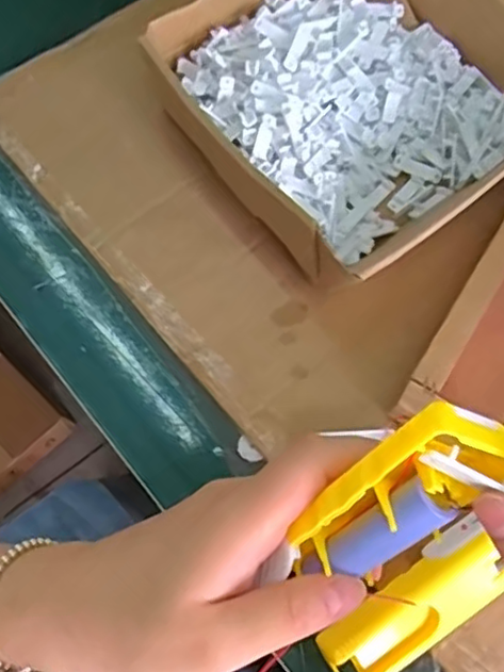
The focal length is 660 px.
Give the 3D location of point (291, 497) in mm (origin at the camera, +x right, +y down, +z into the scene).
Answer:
(14, 58, 234)

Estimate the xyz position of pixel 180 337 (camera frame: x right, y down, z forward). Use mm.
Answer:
(-48, 1, 448)

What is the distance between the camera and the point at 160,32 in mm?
470

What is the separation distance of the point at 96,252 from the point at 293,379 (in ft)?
0.546

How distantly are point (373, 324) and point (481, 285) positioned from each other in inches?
2.84

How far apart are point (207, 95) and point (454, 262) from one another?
0.687ft

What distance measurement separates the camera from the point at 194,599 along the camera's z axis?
224 mm

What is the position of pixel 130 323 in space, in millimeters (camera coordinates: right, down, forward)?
(-84, -8, 455)

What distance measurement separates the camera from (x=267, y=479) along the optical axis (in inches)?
9.39

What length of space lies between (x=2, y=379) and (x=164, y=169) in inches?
28.93

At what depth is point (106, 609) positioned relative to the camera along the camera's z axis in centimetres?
23.9

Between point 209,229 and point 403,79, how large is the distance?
0.581 ft

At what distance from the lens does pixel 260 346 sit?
1.458ft

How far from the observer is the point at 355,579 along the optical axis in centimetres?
23.5

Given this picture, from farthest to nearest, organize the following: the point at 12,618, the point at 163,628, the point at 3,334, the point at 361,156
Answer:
1. the point at 3,334
2. the point at 361,156
3. the point at 12,618
4. the point at 163,628

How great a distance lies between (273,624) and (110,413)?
246 mm

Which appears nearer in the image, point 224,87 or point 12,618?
point 12,618

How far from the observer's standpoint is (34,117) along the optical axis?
19.98 inches

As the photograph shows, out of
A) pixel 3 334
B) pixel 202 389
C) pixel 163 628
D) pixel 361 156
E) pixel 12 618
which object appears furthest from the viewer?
pixel 3 334

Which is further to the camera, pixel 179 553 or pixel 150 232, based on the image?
pixel 150 232

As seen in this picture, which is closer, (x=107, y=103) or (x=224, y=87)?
(x=224, y=87)

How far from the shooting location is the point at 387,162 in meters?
0.486

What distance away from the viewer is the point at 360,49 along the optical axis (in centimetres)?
50.5
